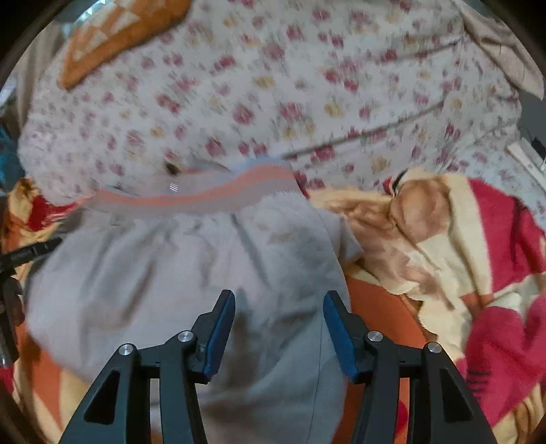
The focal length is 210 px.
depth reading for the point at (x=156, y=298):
13.6 cm.
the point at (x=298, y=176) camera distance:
27.8 cm.
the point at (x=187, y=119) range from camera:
25.1 cm.
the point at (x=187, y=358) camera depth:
6.6 cm.
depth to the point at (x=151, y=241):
17.0 cm.
